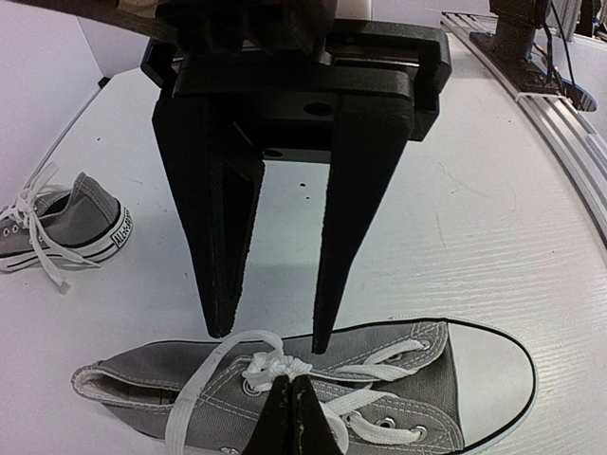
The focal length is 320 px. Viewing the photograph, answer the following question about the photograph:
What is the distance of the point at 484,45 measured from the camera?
1.348ft

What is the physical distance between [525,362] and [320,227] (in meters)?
0.179

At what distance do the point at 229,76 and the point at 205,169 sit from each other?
28 mm

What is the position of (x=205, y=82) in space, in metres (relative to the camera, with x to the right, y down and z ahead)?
(-0.026, -0.041, 0.086)

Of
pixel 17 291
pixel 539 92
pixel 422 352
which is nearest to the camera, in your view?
pixel 422 352

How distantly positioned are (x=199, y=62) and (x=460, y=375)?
0.567 feet

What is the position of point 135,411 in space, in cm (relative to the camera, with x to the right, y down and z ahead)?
(-8.1, 9.6, 13.0)

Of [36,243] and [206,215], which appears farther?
[36,243]

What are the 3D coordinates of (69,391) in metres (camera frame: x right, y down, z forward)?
(-0.181, 0.136, 0.190)

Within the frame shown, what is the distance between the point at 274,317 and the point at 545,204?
0.852 feet

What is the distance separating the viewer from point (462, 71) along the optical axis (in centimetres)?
39.2

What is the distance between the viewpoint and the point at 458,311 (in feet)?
0.645

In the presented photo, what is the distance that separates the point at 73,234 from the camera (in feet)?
0.791

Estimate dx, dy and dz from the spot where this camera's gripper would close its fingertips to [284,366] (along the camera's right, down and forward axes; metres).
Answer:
(-0.006, 0.015, 0.045)

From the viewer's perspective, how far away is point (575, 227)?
21.6 centimetres

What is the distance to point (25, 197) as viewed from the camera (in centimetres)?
24.5

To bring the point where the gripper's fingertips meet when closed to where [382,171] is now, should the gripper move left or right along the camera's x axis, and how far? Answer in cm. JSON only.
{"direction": "right", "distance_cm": 2.3}

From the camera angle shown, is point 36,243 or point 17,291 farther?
point 17,291

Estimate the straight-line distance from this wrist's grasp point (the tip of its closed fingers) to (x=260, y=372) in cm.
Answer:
4.8

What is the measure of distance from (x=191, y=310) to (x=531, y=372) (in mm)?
226

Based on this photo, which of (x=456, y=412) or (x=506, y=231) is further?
(x=506, y=231)

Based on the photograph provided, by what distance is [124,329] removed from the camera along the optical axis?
0.221 meters

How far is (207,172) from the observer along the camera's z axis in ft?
0.295

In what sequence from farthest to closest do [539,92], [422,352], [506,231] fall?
[539,92] → [506,231] → [422,352]

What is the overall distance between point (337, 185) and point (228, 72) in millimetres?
46

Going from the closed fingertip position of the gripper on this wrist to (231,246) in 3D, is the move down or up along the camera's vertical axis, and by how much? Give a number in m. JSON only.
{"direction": "up", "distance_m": 0.042}

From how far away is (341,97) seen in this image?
0.267 ft
